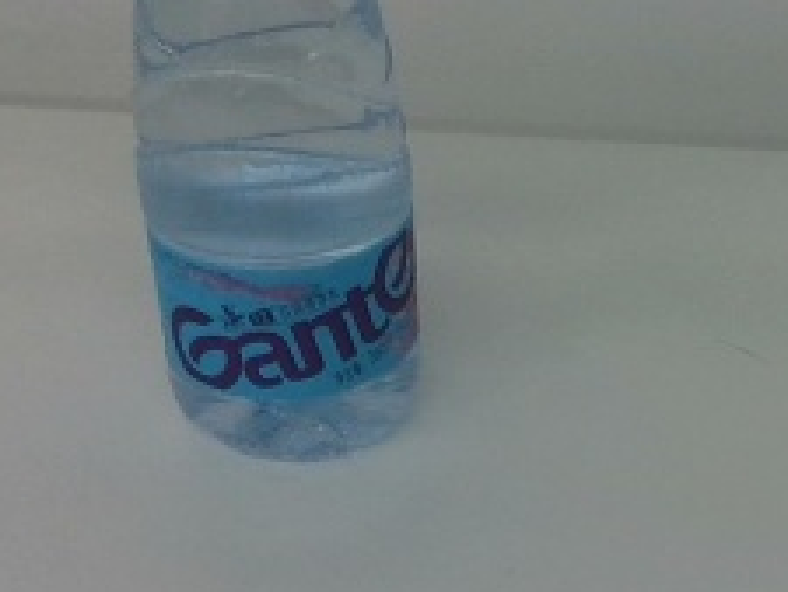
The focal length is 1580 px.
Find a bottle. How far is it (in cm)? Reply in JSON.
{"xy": [267, 117], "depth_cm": 36.7}
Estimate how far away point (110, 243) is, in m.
0.508
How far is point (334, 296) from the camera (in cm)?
37.4
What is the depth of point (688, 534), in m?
0.398
